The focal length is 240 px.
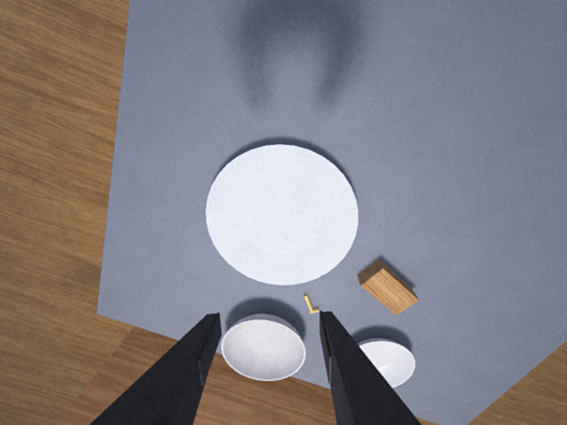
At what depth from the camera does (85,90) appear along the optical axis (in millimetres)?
1014

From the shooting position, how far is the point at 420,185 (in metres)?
0.383

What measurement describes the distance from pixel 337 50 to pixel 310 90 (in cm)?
5.8

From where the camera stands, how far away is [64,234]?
1287mm

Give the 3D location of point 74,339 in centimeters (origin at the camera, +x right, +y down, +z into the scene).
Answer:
(-137.5, 83.8, 158.7)

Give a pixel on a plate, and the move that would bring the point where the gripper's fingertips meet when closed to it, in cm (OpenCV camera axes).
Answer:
[282,214], offset (0.6, -6.5, 26.2)

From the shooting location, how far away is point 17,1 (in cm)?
91.2

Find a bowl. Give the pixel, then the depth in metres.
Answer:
(263, 348), 0.531 metres

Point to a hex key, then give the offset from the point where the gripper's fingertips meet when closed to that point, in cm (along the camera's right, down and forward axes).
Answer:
(310, 305), offset (6.2, 11.7, 32.7)

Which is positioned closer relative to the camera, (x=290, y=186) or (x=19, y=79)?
(x=290, y=186)

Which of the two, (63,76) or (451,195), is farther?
(63,76)

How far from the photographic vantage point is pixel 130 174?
0.406 m

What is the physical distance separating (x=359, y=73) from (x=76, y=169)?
1361 millimetres

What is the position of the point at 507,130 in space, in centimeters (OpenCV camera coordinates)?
(32.2, -11.8, 34.6)

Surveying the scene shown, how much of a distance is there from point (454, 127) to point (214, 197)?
1.229ft

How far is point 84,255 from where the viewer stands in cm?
133.0

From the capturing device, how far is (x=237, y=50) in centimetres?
33.1

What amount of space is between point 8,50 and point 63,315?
56.49 inches

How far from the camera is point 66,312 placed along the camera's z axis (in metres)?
1.502

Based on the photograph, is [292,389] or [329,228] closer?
[329,228]

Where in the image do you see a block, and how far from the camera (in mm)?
(387,287), 421 mm
